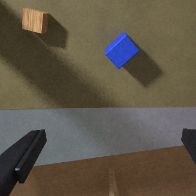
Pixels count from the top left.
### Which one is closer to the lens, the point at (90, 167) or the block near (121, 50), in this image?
the block near (121, 50)

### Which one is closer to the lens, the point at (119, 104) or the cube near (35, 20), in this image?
the cube near (35, 20)

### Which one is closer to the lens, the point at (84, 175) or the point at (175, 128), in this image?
the point at (175, 128)

